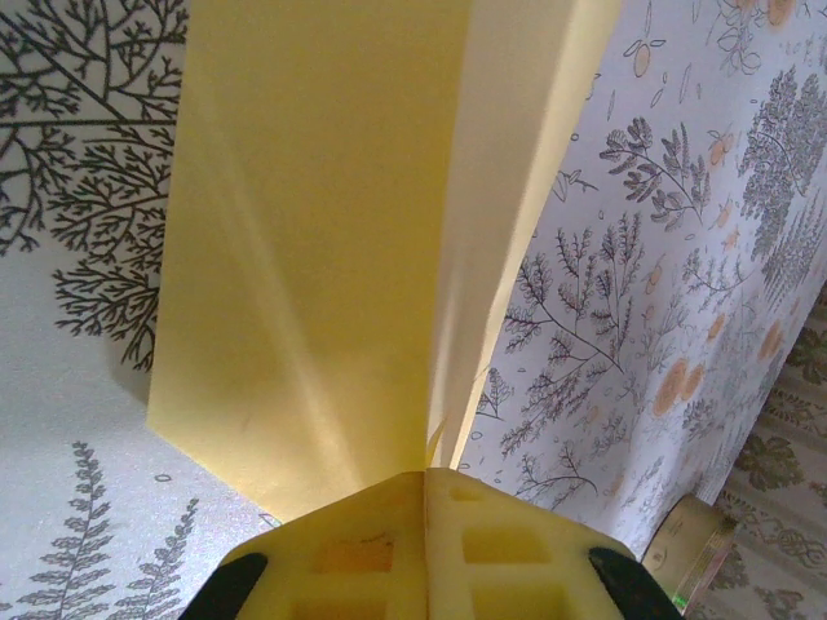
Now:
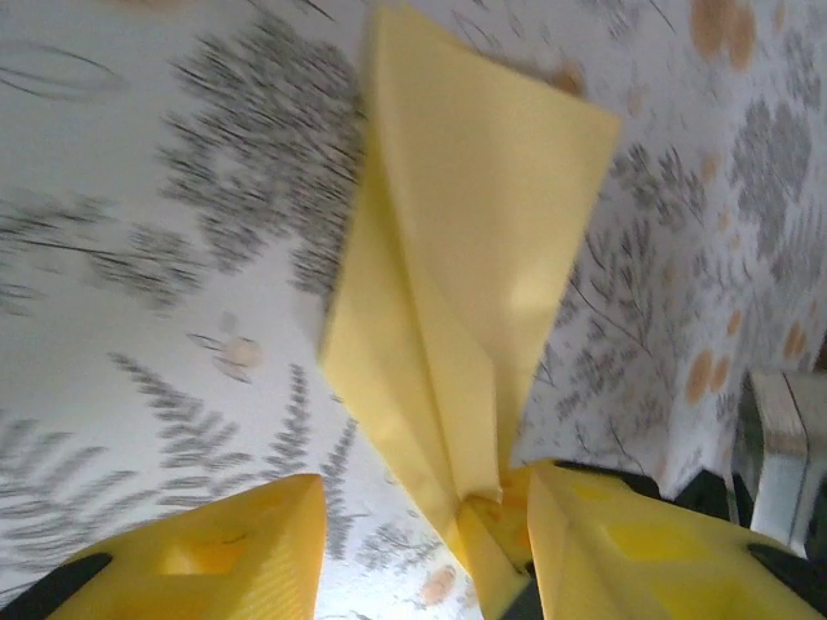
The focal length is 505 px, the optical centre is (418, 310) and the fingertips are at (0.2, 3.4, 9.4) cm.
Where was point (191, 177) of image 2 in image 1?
out of view
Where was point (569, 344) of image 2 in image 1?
[524, 369]
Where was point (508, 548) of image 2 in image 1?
out of view
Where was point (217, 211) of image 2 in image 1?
out of view
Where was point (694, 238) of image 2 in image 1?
[689, 235]
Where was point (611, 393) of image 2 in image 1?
[571, 417]
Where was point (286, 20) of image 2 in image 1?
out of view
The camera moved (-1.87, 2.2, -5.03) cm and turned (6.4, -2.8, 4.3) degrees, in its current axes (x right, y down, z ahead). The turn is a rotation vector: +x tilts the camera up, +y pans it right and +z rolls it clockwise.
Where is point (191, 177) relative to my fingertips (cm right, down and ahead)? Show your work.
Match in image 1: out of view, so can't triangulate
Depth by eye ≈ 10.9 cm
Right of the camera = (x - centre x) * depth / focal length = (191 - 418) * 10.9 / 505 = -4.9 cm
Down from the camera = (y - centre y) * depth / focal length = (177 - 310) * 10.9 / 505 = -2.9 cm
From the fingertips = (right, down, depth) - fingertips = (-4.9, -2.9, 10.9) - (0.2, 3.4, 9.4) = (-5.1, -6.3, 1.5) cm
Between the fingers? no
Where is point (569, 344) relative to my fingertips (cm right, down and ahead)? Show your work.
Match in image 1: (524, 369)
Lens distortion: small
Without the rotation = (524, 369) rotated by (-6.4, 2.8, -4.3) degrees = (559, 419)
Disparity in y = 419 - 344 = 75 px
Pixels from centre = 419 - 310 = 109 px
Depth = (focal length * move down - pixels from centre * move ahead) / disparity = (505 * 2.2 - 109 * (-5.03)) / 75 = (1111 - (-548.27)) / 75 = 1659.27 / 75 = 22.1 cm
Right of the camera = (x - centre x) * depth / focal length = (569 - 418) * 22.1 / 505 = 6.6 cm
Down from the camera = (y - centre y) * depth / focal length = (344 - 310) * 22.1 / 505 = 1.5 cm
From the fingertips = (right, down, depth) - fingertips = (6.6, 1.5, 22.1) - (0.2, 3.4, 9.4) = (6.4, -1.9, 12.7) cm
Between the fingers? no
